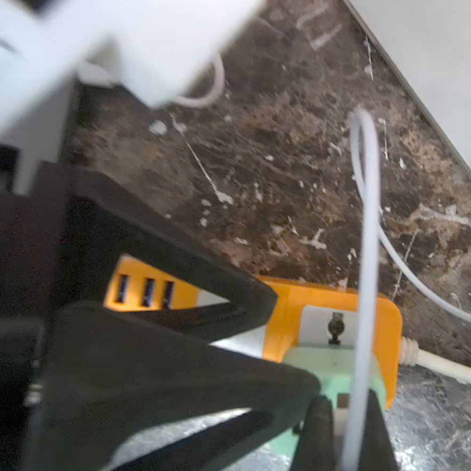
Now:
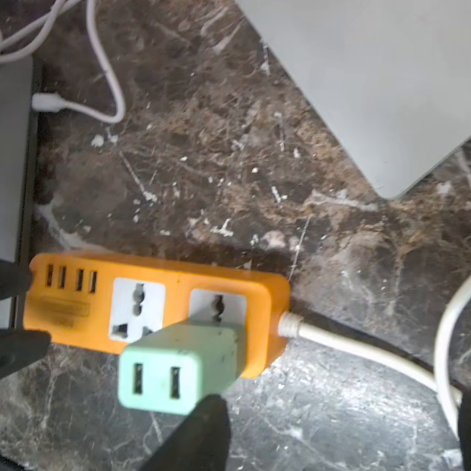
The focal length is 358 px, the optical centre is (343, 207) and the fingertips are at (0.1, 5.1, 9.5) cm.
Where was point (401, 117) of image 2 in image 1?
out of view
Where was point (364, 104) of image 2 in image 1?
out of view
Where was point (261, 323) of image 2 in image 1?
[390, 348]
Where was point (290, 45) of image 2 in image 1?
[407, 53]
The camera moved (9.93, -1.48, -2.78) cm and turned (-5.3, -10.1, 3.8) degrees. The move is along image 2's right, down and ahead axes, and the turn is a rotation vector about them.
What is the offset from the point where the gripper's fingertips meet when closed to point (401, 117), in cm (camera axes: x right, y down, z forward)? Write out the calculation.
In image 1: out of view, so can't triangulate
Estimated depth ≈ 20.5 cm
Right of the camera ≈ 3.3 cm
Down from the camera ≈ -4.8 cm
From the fingertips = (right, down, depth) − fingertips = (3.3, -4.8, 20.5) − (0.1, 5.1, 9.5) = (3.2, -9.9, 11.0) cm
Between the fingers? no
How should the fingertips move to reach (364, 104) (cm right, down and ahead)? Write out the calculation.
In image 1: out of view, so can't triangulate
Estimated depth ≈ 20.9 cm
Right of the camera ≈ 1.2 cm
Down from the camera ≈ -5.6 cm
From the fingertips = (right, down, depth) − fingertips = (1.2, -5.6, 20.9) − (0.1, 5.1, 9.5) = (1.1, -10.7, 11.4) cm
Between the fingers? no
